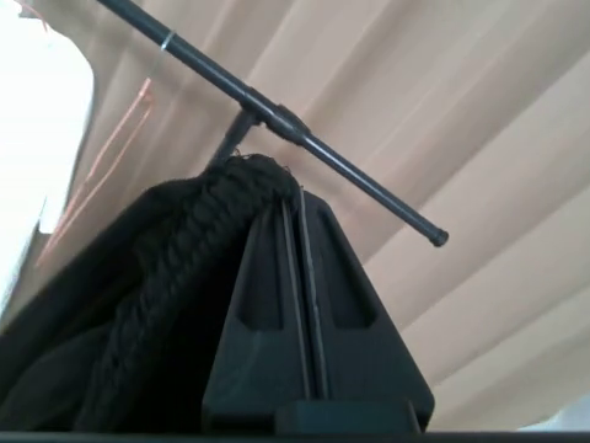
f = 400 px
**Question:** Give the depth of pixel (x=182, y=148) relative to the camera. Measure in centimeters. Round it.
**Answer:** 72 cm.

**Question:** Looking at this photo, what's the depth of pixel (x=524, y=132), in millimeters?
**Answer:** 678 mm.

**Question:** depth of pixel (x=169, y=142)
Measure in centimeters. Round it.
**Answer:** 72 cm.

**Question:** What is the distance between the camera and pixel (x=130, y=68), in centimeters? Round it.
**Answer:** 64 cm.

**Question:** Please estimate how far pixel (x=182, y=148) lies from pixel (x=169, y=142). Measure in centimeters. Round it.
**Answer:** 3 cm.

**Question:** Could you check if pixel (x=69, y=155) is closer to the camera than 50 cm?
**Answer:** No.

